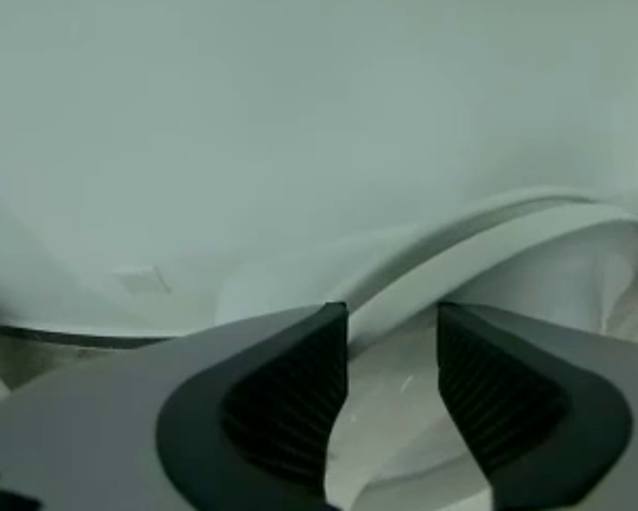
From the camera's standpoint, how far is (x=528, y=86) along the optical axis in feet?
1.140

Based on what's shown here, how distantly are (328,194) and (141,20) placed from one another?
1.101 feet

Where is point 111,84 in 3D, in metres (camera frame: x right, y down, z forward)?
(-0.250, -0.175, 0.317)

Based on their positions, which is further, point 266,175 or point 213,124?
point 266,175

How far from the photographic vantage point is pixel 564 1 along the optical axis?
23.8 cm

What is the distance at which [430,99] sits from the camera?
361 mm

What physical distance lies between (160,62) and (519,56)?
446 mm

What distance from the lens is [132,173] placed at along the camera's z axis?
42.8cm

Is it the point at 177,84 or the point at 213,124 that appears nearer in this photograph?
the point at 177,84

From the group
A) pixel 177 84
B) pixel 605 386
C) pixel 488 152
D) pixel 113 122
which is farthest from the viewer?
pixel 488 152

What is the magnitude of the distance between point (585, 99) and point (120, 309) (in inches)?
40.82

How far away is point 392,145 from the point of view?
1.386 feet

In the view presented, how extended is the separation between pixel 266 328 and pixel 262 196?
0.407 m

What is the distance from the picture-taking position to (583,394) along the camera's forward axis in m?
0.050

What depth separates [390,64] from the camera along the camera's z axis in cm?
31.9

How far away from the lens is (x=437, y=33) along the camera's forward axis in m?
0.285

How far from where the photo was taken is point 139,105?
34.3 centimetres

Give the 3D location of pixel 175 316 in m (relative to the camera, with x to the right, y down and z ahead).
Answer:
(-0.328, 0.149, 0.769)

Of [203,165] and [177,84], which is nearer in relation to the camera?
[177,84]

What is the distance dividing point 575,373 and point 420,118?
398 mm

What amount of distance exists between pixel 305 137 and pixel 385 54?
0.489 feet

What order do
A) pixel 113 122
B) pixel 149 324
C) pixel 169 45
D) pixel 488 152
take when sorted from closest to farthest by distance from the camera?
pixel 169 45, pixel 113 122, pixel 488 152, pixel 149 324

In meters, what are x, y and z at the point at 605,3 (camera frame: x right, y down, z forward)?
(0.383, -0.315, 0.231)
